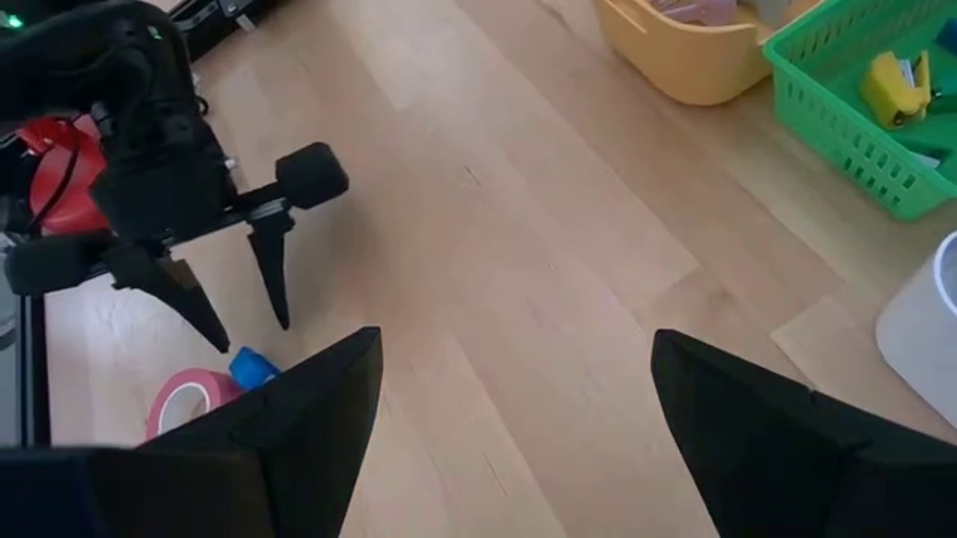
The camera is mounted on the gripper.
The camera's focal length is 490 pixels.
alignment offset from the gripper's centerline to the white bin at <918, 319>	right by 15.8cm, down by 2.7cm
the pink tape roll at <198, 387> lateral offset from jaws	left by 19.9cm
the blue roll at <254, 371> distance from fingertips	26.6cm
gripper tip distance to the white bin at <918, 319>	17.4cm
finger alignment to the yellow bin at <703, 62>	right by 11.1cm, up by 6.7cm
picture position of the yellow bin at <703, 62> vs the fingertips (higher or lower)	higher
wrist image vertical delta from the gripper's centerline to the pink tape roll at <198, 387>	down by 13.6cm
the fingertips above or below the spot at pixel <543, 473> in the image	above
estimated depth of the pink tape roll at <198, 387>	32.6cm
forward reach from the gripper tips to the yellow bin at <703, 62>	18.5cm
